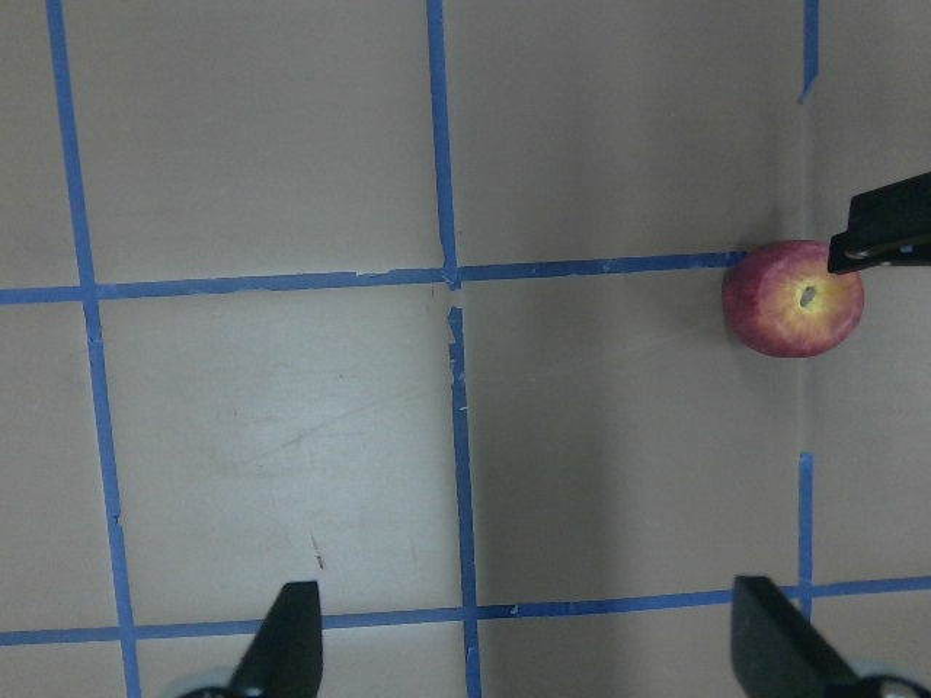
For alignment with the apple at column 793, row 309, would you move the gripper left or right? Going by the photo, right.
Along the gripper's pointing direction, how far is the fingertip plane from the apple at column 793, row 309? Around 9.6 inches forward.
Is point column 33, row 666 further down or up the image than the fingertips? Point column 33, row 666 is further down in the image.
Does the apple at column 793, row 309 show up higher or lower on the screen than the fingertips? The apple at column 793, row 309 is higher in the picture.
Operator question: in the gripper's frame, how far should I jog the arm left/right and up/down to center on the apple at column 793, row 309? Go 6.9 inches right and 2.2 inches up.
